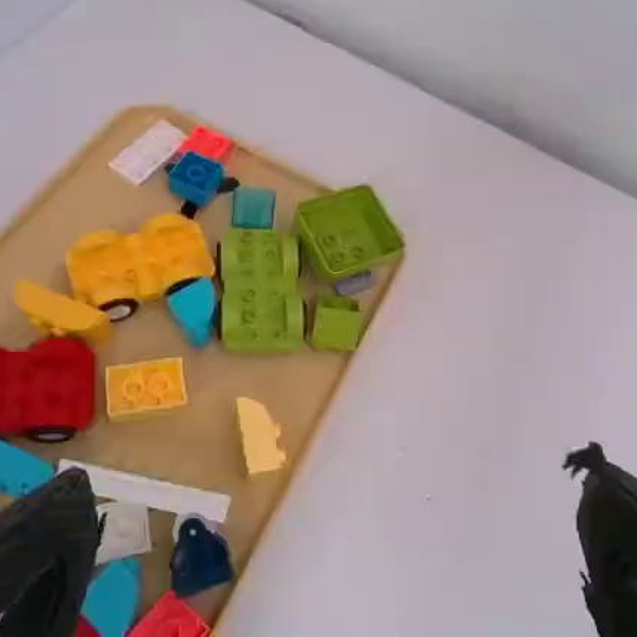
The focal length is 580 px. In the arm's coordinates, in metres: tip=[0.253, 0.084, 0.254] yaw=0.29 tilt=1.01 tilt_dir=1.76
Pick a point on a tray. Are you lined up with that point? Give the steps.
Tray: pixel (213, 386)
Going straight down, the gripper lands at: (262, 600)
Error right in the image ~ -0.043 m
Error up in the image ~ 0.129 m
Image right, in the arm's axes = (cos(yaw), sin(yaw)) = (cos(0.29), sin(0.29)) = (0.958, 0.286)
Image up, in the arm's axes = (-sin(yaw), cos(yaw)) = (-0.286, 0.958)
Move = error right * image right + error up * image up = -0.043 * (0.958, 0.286) + 0.129 * (-0.286, 0.958) = (-0.078, 0.111) m
Goal = tip + move = (0.253, 0.084) + (-0.078, 0.111) = (0.175, 0.195) m
Length of the move = sqrt((-0.078)**2 + 0.111**2) = 0.136 m
Lined up (within 0.02 m)? 0.136 >= 0.02, so no
